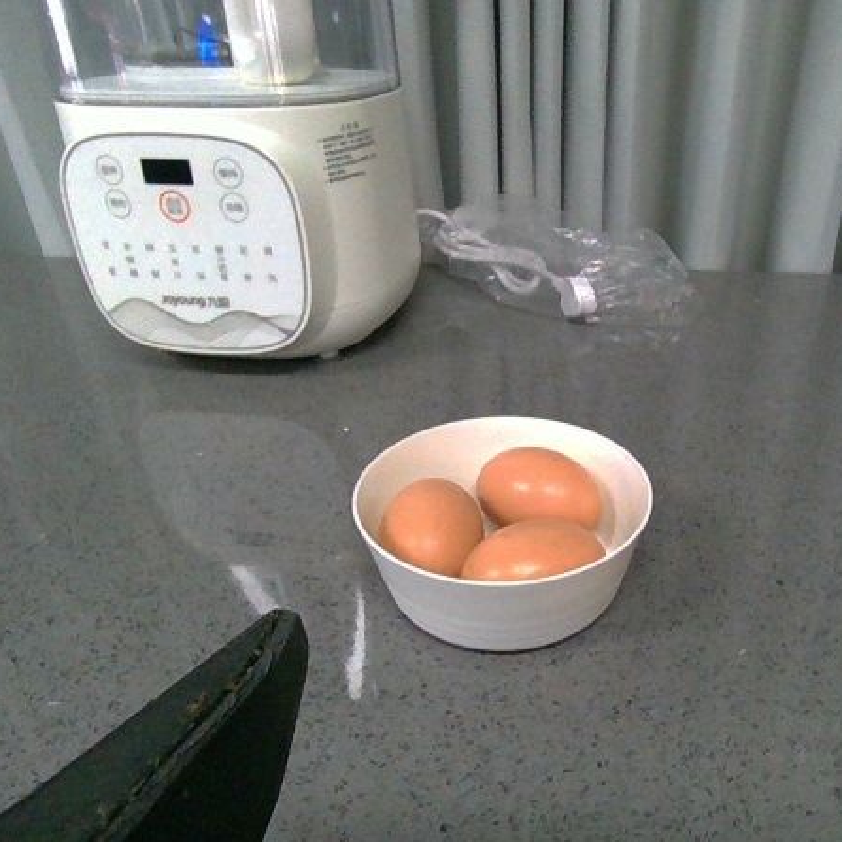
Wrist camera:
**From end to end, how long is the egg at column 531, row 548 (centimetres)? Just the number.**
5.0

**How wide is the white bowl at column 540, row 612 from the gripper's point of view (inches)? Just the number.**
4.3

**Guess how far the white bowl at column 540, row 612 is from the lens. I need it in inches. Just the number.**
10.5

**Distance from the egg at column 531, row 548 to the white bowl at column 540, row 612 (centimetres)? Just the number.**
2.3

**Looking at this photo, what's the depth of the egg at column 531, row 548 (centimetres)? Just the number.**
27.4

